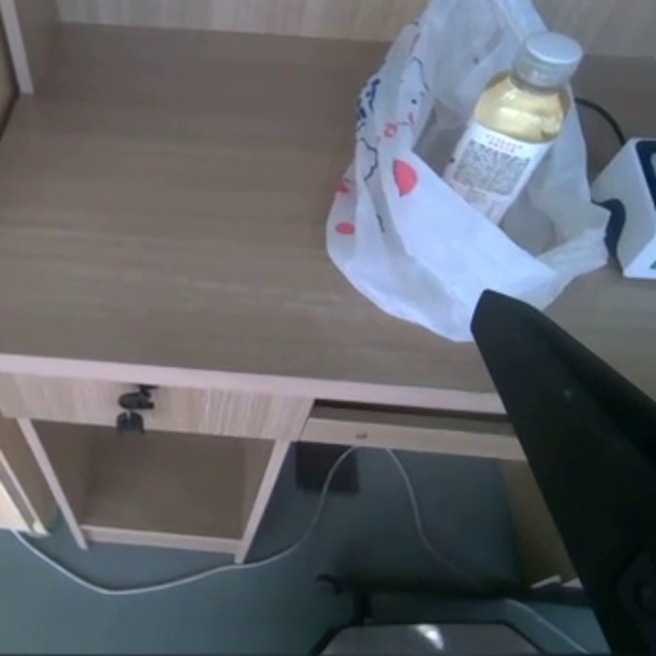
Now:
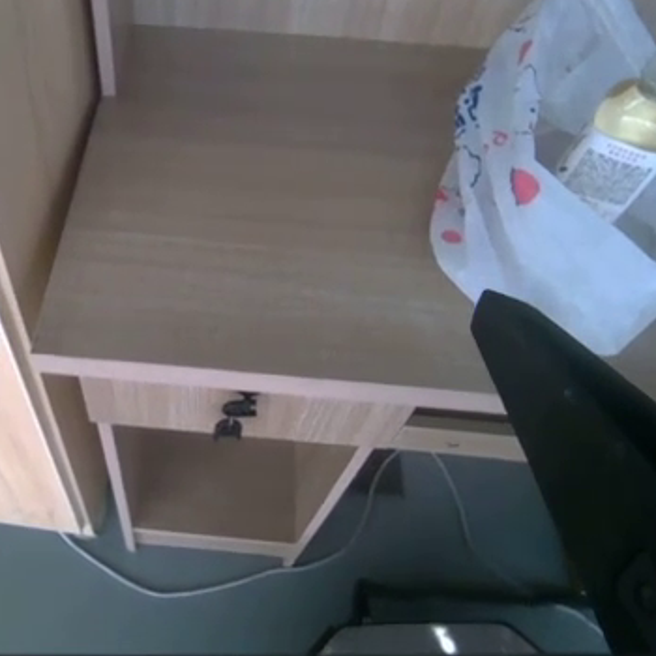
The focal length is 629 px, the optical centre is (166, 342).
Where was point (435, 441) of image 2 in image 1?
[344, 433]
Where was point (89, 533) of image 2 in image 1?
[40, 530]
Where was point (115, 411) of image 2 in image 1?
[24, 405]
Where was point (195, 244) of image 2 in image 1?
[97, 239]
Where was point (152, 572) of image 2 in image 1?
[105, 570]
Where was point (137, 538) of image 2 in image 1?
[87, 536]
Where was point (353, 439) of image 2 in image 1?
[263, 432]
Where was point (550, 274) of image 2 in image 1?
[432, 264]
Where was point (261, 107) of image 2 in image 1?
[178, 103]
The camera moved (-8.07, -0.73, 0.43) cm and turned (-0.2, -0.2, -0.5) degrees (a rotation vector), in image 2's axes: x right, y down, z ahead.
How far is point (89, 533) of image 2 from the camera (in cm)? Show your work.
Match in image 1: (40, 530)
Lens distortion: small
Corrected for the turn = (40, 530) rotated by (0.2, 0.2, 0.5) degrees = (41, 526)
Parallax in x = 41 - 89 = -48 px
Pixels from centre = 41 - 166 = -125 px
Depth = (focal length · move right - pixels from centre · move ahead) / parallax = (629 · (-8.07) - (-125) · 0.43) / (-48) = (-5076.03 - (-53.75)) / (-48) = -5022.28 / (-48) = 104.6 cm
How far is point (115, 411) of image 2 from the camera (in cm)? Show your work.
Match in image 1: (24, 405)
Lens distortion: small
Corrected for the turn = (24, 405) rotated by (0.2, 0.2, 0.5) degrees = (26, 402)
Parallax in x = 26 - 115 = -89 px
Pixels from centre = 26 - 166 = -140 px
Depth = (focal length · move right - pixels from centre · move ahead) / parallax = (629 · (-8.07) - (-140) · 0.43) / (-89) = (-5076.03 - (-60.2)) / (-89) = -5015.83 / (-89) = 56.4 cm
